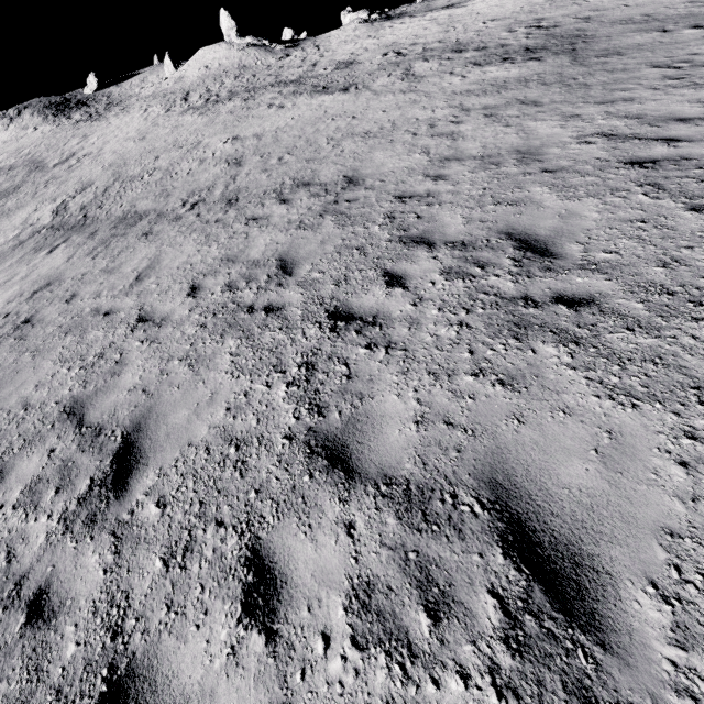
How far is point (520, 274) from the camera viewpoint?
15.0 ft

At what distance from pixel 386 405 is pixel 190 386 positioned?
107 inches

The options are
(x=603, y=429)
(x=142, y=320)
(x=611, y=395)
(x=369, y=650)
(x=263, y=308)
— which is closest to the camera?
(x=369, y=650)

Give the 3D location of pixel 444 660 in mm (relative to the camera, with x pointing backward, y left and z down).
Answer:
(-2029, -536, 1779)

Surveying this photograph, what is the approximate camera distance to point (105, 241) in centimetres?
1166

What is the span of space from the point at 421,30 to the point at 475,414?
31504 mm

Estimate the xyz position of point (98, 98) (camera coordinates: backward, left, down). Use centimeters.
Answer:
(-5291, 3811, -3811)

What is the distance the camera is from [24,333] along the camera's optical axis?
25.4ft

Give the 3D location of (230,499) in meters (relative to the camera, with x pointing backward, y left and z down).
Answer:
(-3.21, 1.11, 1.35)

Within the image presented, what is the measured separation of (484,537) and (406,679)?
37.3 inches

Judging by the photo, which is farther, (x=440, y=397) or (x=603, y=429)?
(x=440, y=397)

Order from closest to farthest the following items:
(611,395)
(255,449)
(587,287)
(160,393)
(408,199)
1. (611,395)
2. (255,449)
3. (587,287)
4. (160,393)
5. (408,199)

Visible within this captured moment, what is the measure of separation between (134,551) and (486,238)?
19.1ft

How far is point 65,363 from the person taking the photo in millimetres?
6145

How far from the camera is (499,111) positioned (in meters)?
10.2

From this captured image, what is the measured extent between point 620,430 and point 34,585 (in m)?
5.11

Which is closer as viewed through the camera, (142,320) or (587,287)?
(587,287)

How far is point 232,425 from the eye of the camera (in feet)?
12.9

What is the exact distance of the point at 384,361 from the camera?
404 centimetres

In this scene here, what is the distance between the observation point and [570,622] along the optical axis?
6.58 feet

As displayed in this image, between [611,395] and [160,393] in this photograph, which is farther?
[160,393]

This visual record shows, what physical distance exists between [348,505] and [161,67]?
7853 cm

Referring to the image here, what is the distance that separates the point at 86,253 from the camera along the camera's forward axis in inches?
441
